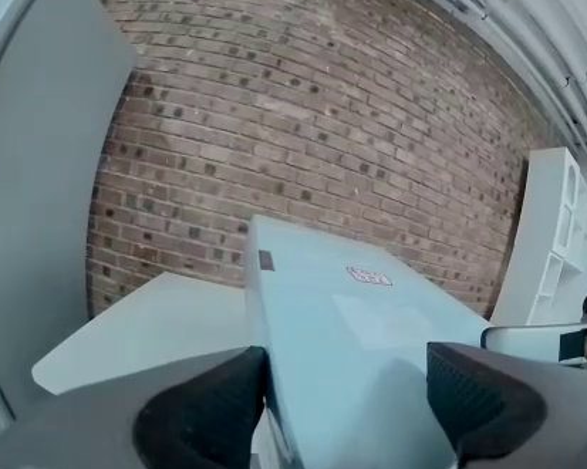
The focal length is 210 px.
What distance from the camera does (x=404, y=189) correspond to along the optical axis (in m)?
0.84

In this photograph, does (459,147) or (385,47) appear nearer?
(385,47)

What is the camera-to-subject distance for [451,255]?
0.91m

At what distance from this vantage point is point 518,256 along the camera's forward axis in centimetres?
85.0

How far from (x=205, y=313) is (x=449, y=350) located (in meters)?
0.64

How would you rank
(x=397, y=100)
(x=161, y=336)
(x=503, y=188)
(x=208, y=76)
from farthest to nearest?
(x=503, y=188), (x=397, y=100), (x=208, y=76), (x=161, y=336)

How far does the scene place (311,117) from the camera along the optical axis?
0.77 metres

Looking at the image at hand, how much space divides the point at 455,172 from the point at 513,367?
1.16 m

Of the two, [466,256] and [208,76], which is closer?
[208,76]

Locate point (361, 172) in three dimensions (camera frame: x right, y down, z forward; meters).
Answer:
(0.266, -0.252, 0.813)

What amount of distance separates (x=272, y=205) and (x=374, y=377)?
74.9cm

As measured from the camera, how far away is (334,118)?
776mm

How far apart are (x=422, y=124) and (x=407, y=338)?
3.455ft

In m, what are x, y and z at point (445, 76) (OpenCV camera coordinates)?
(0.733, -0.849, 0.787)

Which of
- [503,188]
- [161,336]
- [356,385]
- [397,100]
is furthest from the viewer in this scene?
[503,188]

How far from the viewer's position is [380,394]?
2.63 inches

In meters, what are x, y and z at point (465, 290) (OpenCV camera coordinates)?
(0.969, 0.325, 0.950)

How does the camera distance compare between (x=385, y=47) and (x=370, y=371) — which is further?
(x=385, y=47)

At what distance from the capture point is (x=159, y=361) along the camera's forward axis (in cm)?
36.4

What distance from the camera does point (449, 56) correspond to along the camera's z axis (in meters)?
0.77

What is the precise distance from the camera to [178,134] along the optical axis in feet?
2.40

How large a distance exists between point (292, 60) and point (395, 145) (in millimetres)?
550

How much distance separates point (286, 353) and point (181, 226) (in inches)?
31.82
